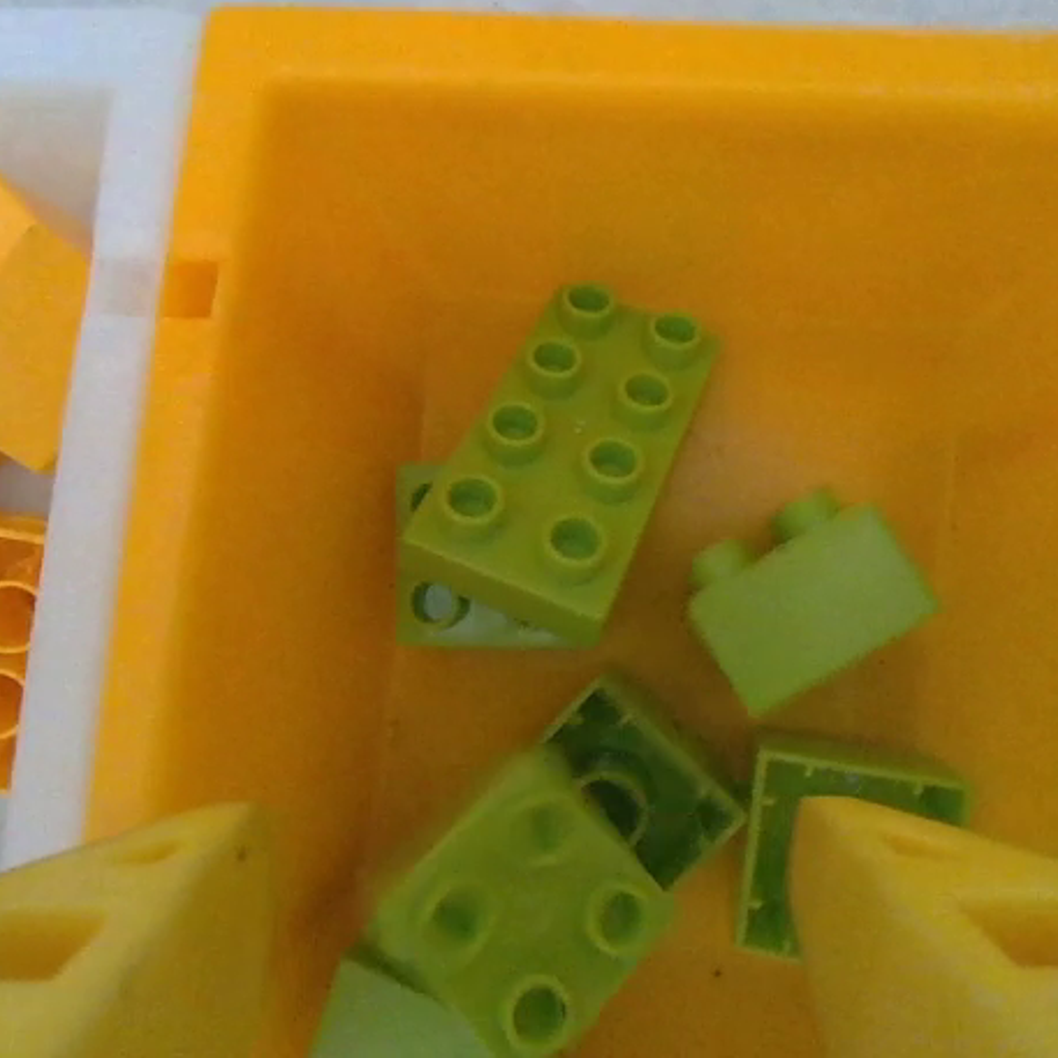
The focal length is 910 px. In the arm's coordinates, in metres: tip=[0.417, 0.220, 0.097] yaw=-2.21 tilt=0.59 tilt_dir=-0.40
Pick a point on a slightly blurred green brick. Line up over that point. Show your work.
Slightly blurred green brick: pixel (508, 901)
Where the gripper would land: (571, 779)
Gap right in the image ≈ -0.008 m
Gap up in the image ≈ -0.016 m
Image right, in the arm's axes = (cos(yaw), sin(yaw)) = (cos(-2.21), sin(-2.21)) = (-0.597, -0.803)
Image up, in the arm's axes = (-sin(yaw), cos(yaw)) = (0.803, -0.597)
Move = gap right × image right + gap up × image up = -0.008 × (-0.597, -0.803) + (-0.016) × (0.803, -0.597) = (-0.008, 0.016) m
New position = tip + move = (0.417, 0.220) + (-0.008, 0.016) = (0.409, 0.236) m
Length of the move = √((-0.008)² + 0.016²) = 0.018 m
Lined up before the move (within 0.02 m)? 0.018 < 0.02, so yes
